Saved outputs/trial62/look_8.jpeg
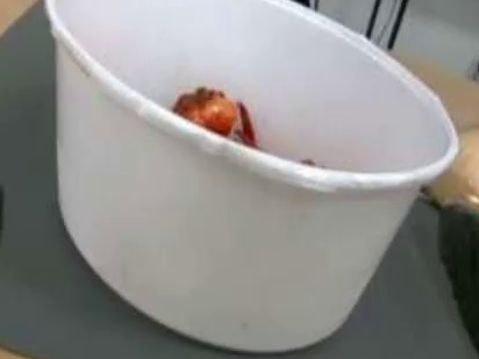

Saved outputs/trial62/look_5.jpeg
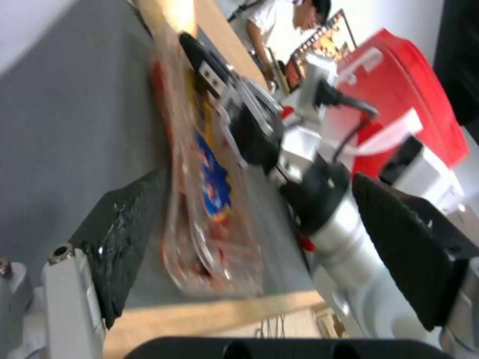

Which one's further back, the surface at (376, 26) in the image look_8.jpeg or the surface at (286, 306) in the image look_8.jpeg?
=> The surface at (376, 26) in the image look_8.jpeg
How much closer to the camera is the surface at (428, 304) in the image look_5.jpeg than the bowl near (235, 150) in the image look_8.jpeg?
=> 152 millimetres
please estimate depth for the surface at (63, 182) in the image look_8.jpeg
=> 303 millimetres
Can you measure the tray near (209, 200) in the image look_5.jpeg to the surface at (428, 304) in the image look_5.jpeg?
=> 150 millimetres
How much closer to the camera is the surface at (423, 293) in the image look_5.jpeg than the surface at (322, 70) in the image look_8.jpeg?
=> 325 millimetres
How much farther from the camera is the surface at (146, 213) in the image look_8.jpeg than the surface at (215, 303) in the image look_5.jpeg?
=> 72 millimetres
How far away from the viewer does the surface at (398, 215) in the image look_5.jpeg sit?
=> 91 millimetres
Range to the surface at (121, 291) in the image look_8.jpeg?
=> 290 millimetres
